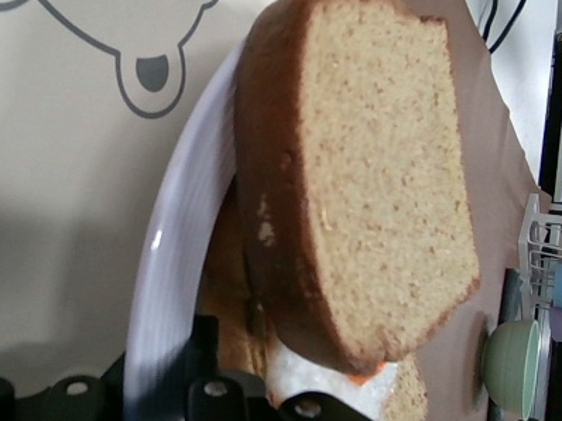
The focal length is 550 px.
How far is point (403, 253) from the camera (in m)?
0.167
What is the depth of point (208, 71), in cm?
21.8
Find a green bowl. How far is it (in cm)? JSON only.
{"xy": [510, 356], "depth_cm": 71.9}
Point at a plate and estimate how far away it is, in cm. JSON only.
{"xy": [202, 163], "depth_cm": 13.8}
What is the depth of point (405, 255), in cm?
16.8
